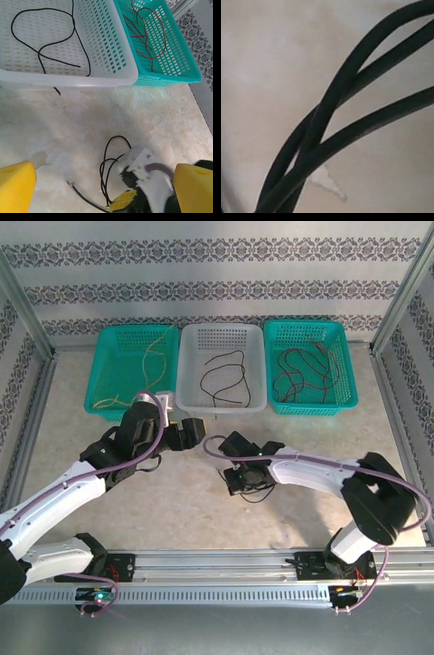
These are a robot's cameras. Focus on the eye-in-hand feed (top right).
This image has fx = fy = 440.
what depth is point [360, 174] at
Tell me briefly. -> Measured from the camera, point [360, 174] is 113 millimeters away.
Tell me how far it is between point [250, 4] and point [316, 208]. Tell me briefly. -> Point [250, 4] and point [316, 208] sit about 55 millimeters from each other.
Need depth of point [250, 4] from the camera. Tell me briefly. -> The range from the camera to point [250, 4] is 108 millimeters.
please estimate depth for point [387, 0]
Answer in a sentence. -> The distance from the camera to point [387, 0] comes out to 109 millimeters.
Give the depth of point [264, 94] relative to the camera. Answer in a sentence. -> In this image, the depth of point [264, 94] is roughly 111 millimeters.
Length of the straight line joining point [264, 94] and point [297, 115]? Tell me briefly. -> Between point [264, 94] and point [297, 115], the distance is 10 millimeters.
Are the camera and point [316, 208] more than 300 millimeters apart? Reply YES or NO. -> NO
